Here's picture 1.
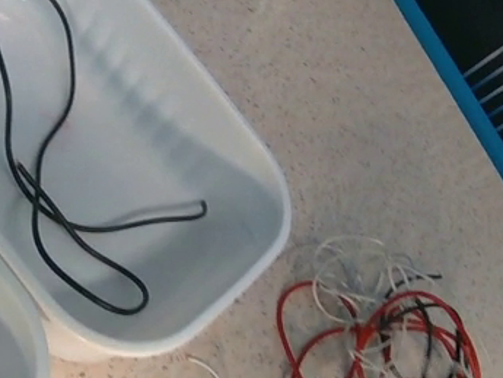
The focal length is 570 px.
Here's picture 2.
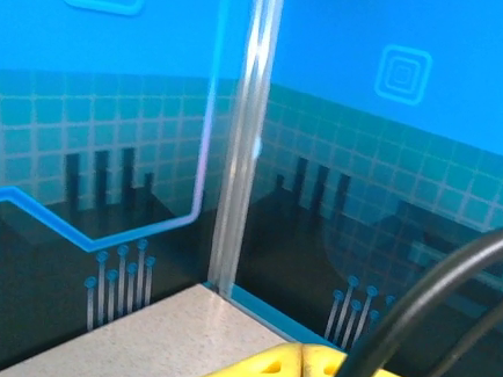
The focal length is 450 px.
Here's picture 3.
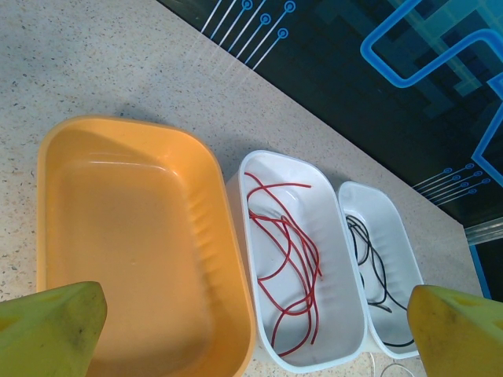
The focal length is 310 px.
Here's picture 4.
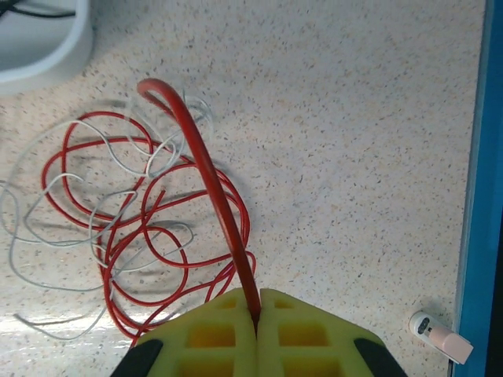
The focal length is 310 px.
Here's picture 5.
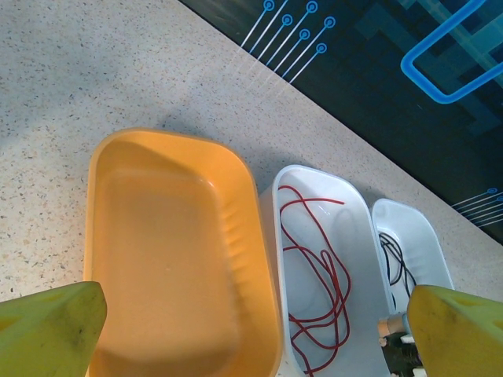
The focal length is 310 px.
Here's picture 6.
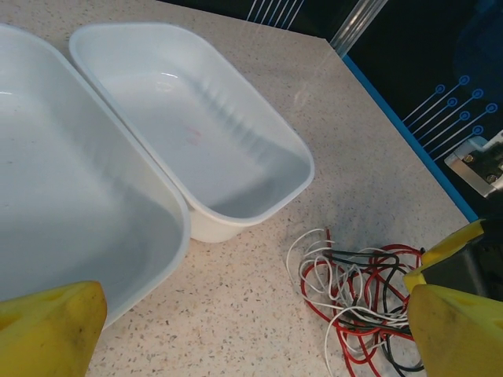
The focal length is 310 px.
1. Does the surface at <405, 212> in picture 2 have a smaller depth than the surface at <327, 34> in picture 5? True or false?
false
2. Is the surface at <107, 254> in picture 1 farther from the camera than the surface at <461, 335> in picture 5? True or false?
true
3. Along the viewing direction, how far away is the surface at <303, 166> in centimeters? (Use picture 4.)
29.1 centimetres
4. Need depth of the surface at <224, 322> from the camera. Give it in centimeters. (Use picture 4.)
7.2 centimetres
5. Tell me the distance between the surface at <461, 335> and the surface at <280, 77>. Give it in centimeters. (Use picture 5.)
54.6 centimetres
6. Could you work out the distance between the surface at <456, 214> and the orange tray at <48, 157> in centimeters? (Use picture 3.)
92.9 centimetres
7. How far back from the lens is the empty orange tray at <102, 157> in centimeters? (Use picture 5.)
26.9 centimetres
